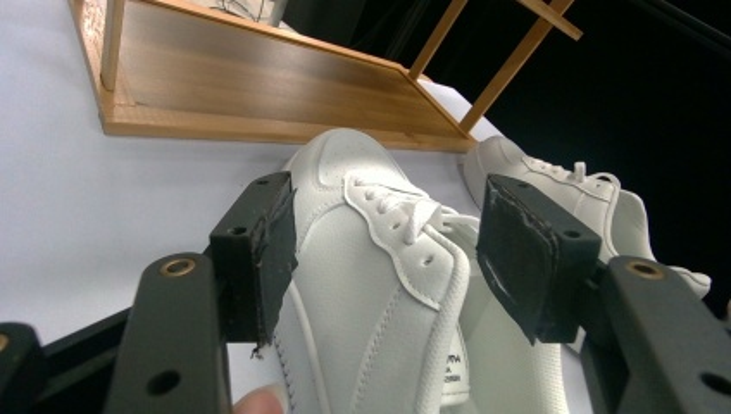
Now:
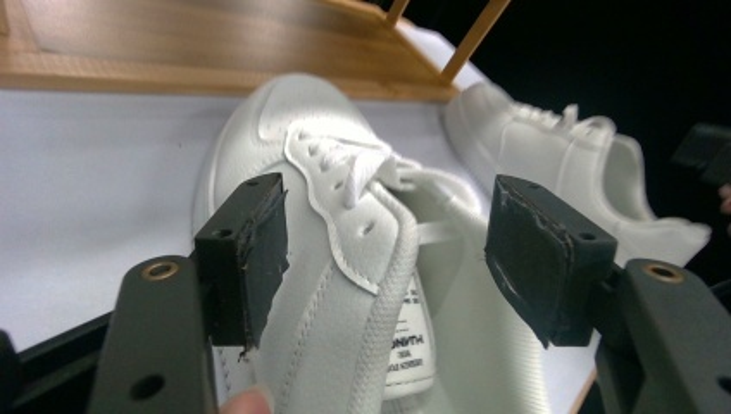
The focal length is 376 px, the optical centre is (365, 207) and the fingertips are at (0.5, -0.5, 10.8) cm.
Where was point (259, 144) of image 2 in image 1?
[320, 188]
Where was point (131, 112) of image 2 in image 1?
[203, 156]
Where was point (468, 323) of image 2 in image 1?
[497, 349]
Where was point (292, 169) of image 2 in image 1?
[352, 211]
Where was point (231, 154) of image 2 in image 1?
[295, 196]
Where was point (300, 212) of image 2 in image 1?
[364, 246]
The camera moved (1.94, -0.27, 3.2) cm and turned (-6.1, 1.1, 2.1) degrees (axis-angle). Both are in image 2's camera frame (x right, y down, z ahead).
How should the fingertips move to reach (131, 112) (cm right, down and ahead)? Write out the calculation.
Same point in image 1: (203, 156)
Lens distortion: small
With the camera's turn undone = (203, 156) rotated by (6.1, -1.1, -2.1) degrees = (188, 120)
Shift in x = 188 - 131 = 57 px
Pixels from centre = 188 - 365 = -177 px
Depth = (focal length * move right - pixels from centre * move ahead) / shift = (376 * 1.94 - (-177) * 3.2) / 57 = (729.44 - (-566.4)) / 57 = 1295.84 / 57 = 22.7 cm
Right of the camera = (x - centre x) * depth / focal length = (131 - 365) * 22.7 / 376 = -14.1 cm
Down from the camera = (y - centre y) * depth / focal length = (112 - 207) * 22.7 / 376 = -5.7 cm
From the fingertips = (right, down, depth) - fingertips = (-14.1, -5.7, 22.7) - (0.5, -0.5, 10.8) = (-14.6, -5.2, 11.9) cm
Would closing now pinch that exact spot? no
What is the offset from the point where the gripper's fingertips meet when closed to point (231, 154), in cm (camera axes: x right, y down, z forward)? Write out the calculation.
Same point in image 1: (295, 196)
Lens distortion: small
With the camera's turn undone = (295, 196) rotated by (6.1, -1.1, -2.1) degrees = (286, 158)
Shift in x = 286 - 231 = 55 px
Pixels from centre = 286 - 365 = -79 px
Depth = (focal length * move right - pixels from centre * move ahead) / shift = (376 * 1.94 - (-79) * 3.2) / 55 = (729.44 - (-252.8)) / 55 = 982.24 / 55 = 17.9 cm
Right of the camera = (x - centre x) * depth / focal length = (231 - 365) * 17.9 / 376 = -6.4 cm
Down from the camera = (y - centre y) * depth / focal length = (154 - 207) * 17.9 / 376 = -2.5 cm
From the fingertips = (right, down, depth) - fingertips = (-6.4, -2.5, 17.9) - (0.5, -0.5, 10.8) = (-6.9, -2.0, 7.1) cm
Would closing now pinch that exact spot? no
